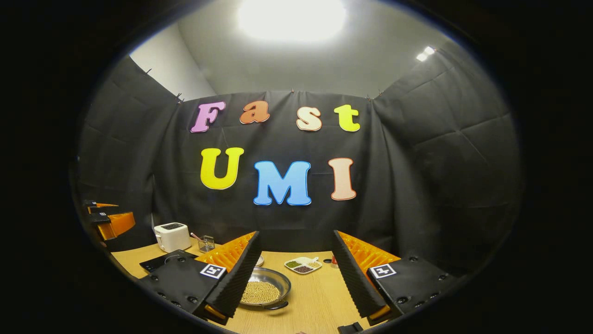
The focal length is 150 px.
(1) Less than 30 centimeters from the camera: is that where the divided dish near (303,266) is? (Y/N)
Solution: N
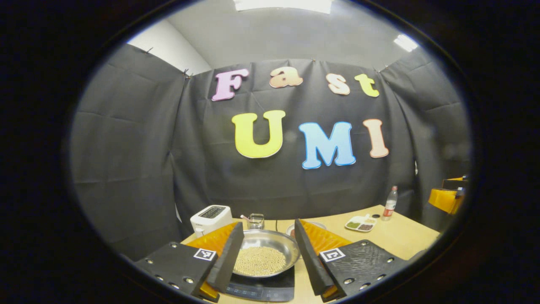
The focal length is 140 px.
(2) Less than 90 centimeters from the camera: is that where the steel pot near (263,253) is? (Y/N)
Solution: Y
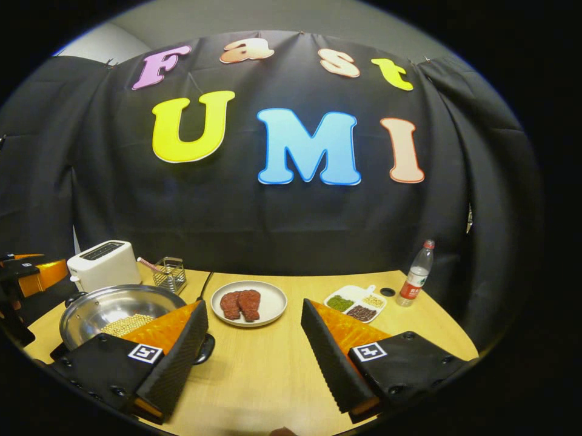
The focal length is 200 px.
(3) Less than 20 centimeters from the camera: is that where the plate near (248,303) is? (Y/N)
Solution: N
